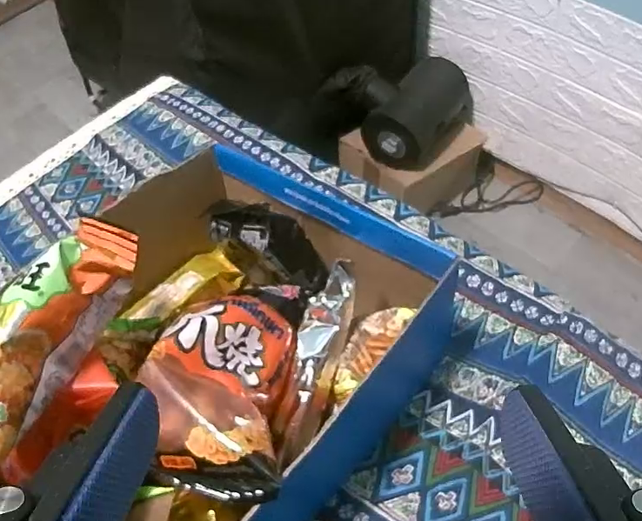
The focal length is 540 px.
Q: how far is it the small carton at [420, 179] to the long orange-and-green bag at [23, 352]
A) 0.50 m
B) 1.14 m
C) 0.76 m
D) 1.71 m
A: C) 0.76 m
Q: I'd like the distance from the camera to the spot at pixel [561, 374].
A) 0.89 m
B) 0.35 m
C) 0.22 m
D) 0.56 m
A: B) 0.35 m
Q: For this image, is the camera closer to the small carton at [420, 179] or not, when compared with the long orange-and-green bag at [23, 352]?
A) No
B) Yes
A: A) No
